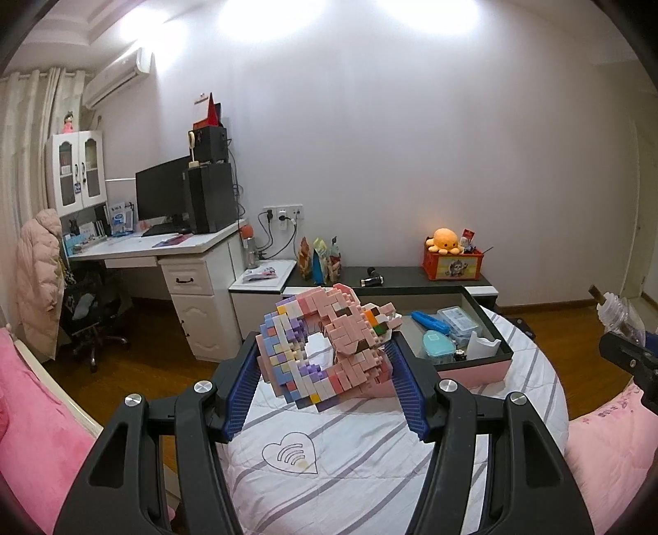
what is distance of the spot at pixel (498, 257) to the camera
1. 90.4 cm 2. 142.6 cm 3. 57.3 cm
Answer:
2.
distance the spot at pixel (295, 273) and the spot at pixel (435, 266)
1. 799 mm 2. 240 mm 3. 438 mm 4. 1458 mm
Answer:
1.
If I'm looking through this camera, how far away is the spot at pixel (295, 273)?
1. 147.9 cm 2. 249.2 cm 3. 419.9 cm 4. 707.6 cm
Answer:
1.
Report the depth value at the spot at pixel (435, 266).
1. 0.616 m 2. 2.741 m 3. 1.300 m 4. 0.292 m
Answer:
3.
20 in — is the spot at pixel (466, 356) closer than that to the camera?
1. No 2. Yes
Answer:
2.
